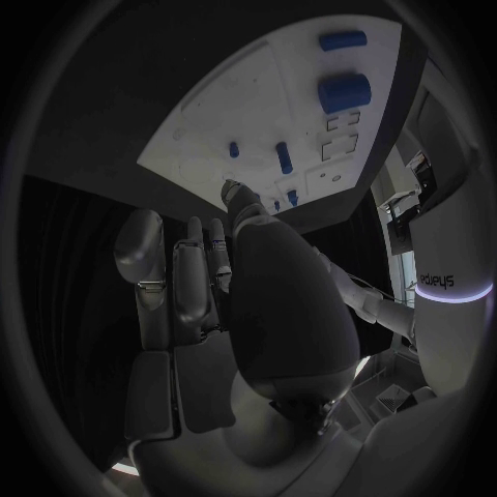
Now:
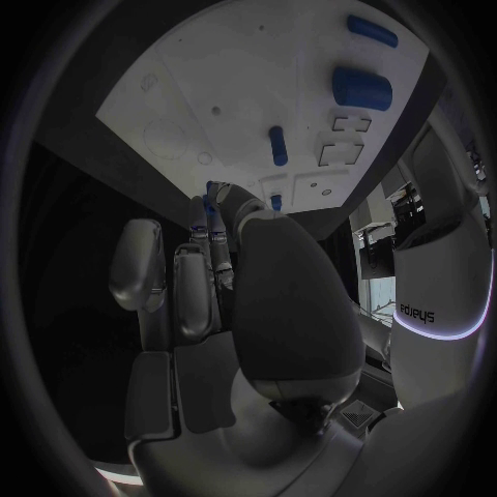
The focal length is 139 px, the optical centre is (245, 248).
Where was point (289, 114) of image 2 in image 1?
[288, 130]
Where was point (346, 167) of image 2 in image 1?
[348, 154]
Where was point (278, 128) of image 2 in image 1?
[282, 143]
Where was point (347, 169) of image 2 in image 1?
[350, 155]
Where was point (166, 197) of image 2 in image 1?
[199, 210]
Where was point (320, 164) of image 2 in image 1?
[323, 159]
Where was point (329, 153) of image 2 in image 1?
[329, 149]
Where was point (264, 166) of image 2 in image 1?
[276, 172]
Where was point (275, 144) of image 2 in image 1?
[282, 158]
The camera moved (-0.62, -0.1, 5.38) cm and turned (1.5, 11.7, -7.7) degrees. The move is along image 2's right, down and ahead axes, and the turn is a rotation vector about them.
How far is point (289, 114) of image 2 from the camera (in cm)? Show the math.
In image 1: (288, 130)
Lens distortion: too large to triangulate
Depth by eye ≈ 12.2 cm
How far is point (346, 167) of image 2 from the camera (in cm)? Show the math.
In image 1: (348, 154)
Lens distortion: too large to triangulate
Depth by eye ≈ 20.6 cm
